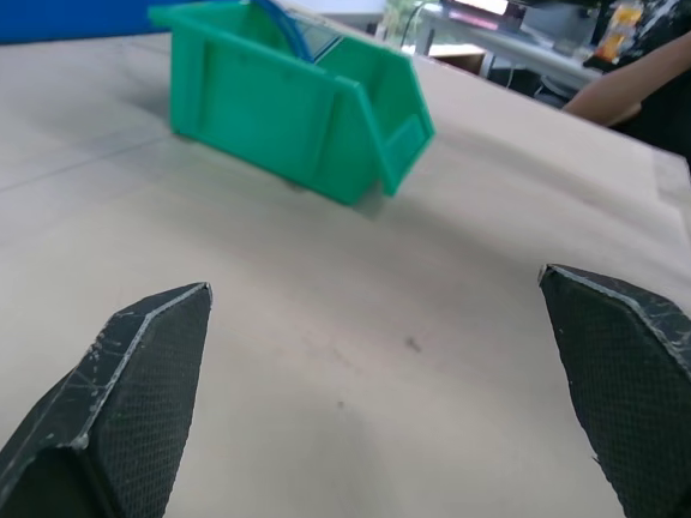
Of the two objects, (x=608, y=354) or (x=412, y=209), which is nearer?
(x=608, y=354)

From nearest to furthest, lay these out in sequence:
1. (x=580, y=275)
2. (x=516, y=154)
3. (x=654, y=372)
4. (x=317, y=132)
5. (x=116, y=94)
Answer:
(x=654, y=372)
(x=580, y=275)
(x=317, y=132)
(x=116, y=94)
(x=516, y=154)

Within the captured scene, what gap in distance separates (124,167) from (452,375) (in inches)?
8.59

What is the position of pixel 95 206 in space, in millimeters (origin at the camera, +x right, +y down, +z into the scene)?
(-128, -27, 238)

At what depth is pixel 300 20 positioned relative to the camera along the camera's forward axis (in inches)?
12.92

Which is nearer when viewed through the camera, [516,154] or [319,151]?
[319,151]

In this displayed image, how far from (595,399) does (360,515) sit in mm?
88

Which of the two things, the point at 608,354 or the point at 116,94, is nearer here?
the point at 608,354

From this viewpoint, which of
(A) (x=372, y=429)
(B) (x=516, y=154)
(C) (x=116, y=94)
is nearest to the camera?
(A) (x=372, y=429)

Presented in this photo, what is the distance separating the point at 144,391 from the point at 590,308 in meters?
0.07

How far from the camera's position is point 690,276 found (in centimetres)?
34.6

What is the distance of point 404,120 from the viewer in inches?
13.04

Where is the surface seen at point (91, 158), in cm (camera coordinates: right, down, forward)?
(-14.9, -5.9, 27.5)

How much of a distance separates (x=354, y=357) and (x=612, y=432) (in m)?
0.13

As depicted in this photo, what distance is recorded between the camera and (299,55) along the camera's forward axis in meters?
0.32

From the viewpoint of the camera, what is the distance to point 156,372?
0.233 feet

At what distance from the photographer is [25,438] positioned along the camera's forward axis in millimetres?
54

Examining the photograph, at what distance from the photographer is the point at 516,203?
0.37 metres

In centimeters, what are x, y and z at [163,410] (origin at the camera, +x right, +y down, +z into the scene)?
(-2.9, 2.4, 7.3)

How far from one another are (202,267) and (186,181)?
0.08 meters

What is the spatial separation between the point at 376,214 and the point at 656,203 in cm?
32.9

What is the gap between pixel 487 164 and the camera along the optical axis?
42.9cm

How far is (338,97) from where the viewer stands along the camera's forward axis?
24.6cm
